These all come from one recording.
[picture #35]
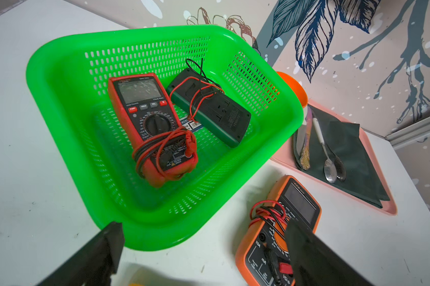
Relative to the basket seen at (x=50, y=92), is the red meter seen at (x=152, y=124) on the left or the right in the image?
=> right
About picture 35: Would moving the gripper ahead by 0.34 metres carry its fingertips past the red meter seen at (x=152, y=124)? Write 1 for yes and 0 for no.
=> 1
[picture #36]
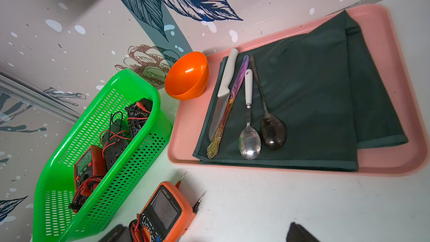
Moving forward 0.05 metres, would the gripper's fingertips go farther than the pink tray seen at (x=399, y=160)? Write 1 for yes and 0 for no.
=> 0
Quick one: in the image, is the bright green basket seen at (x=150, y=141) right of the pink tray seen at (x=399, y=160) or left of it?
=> left
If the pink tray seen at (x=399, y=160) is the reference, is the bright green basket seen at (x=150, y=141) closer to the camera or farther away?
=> farther
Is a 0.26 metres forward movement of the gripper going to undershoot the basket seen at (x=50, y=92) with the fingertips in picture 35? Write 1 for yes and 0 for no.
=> 0
